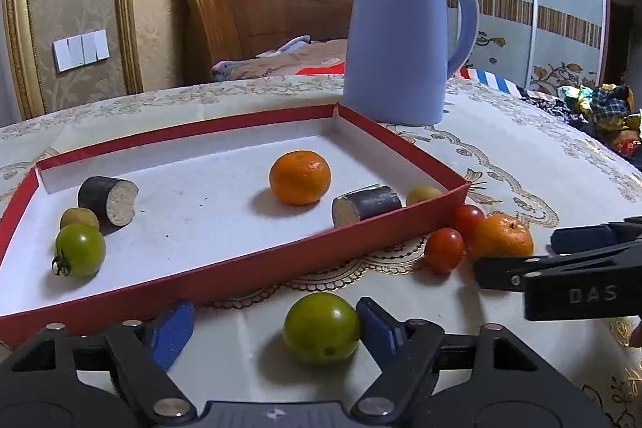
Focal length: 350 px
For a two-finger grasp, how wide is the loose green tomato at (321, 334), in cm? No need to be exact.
3

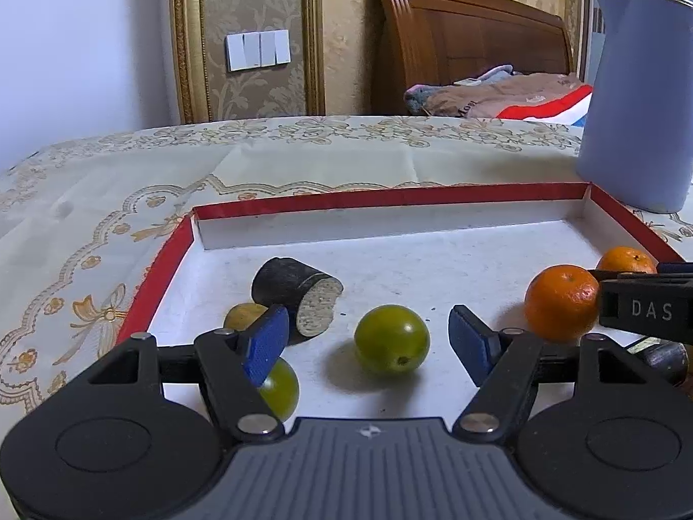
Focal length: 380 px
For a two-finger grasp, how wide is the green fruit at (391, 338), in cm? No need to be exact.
3

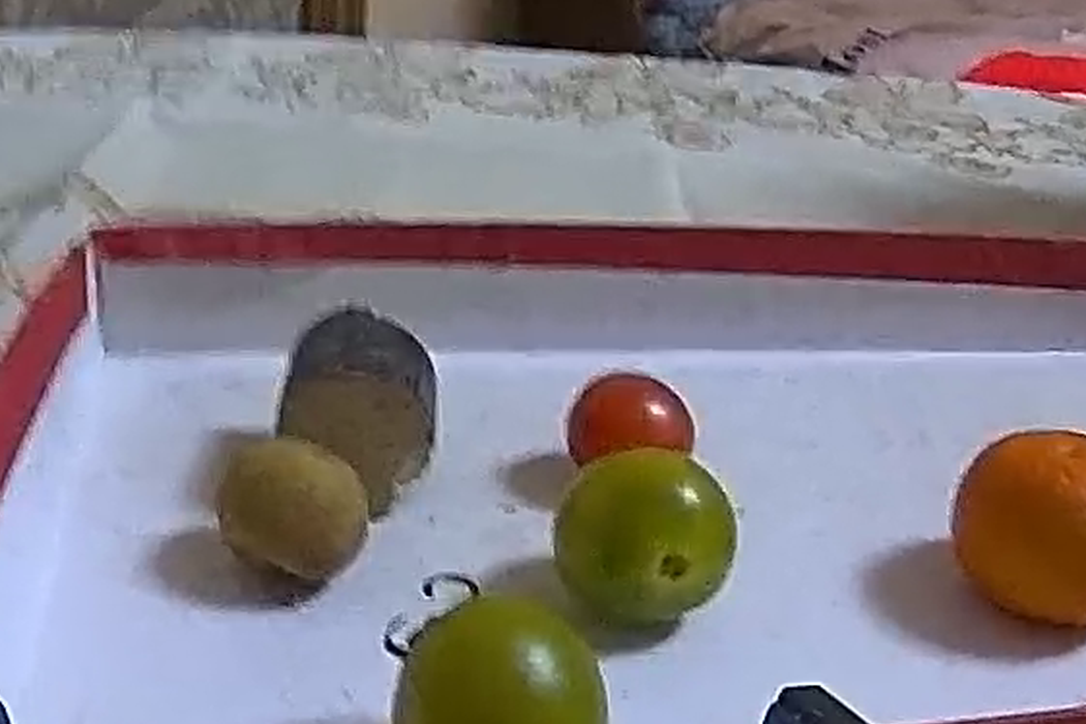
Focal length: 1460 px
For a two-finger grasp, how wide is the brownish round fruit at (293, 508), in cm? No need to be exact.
3

